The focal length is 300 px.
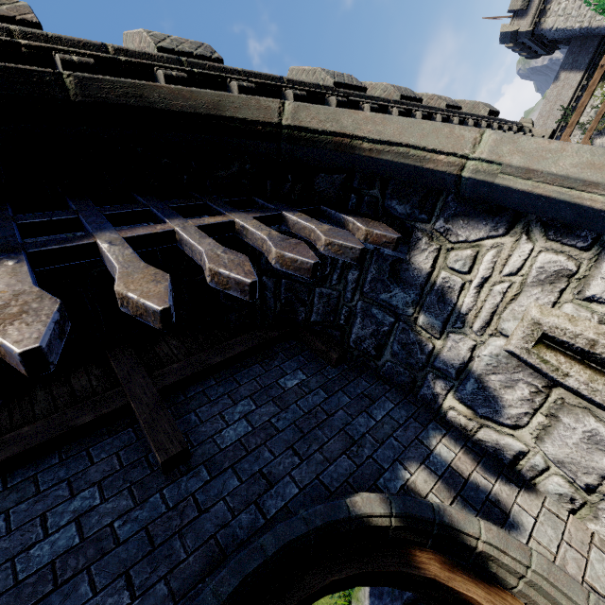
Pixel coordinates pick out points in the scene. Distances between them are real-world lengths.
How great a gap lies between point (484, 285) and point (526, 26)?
4891 centimetres

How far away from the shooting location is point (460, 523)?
91.2 inches

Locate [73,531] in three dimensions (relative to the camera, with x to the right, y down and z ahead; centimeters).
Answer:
(-168, 168, 222)

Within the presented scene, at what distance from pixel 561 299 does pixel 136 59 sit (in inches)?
208

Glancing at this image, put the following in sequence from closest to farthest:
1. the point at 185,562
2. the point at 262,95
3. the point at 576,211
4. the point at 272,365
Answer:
the point at 576,211 < the point at 185,562 < the point at 272,365 < the point at 262,95

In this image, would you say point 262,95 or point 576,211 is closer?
point 576,211

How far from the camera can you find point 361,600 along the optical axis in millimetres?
9930

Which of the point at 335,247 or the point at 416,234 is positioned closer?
the point at 335,247

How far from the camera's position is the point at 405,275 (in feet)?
10.4

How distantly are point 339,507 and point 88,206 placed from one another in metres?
3.03

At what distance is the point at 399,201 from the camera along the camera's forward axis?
2.88m

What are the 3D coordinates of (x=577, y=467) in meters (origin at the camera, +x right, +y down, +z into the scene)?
(2.34, 1.41, 2.58)

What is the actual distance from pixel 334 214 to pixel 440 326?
1588mm

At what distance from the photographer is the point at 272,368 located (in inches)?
149

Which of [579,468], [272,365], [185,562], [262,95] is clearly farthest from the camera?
[262,95]

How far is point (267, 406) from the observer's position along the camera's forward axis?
3.31 meters

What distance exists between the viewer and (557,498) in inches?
109

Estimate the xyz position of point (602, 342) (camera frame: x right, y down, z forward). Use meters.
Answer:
(2.15, 0.29, 2.17)

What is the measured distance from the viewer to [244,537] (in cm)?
231

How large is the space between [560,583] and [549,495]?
926mm

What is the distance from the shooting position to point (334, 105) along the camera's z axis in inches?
213

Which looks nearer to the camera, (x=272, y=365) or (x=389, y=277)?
(x=389, y=277)

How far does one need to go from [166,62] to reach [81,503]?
5.03 m
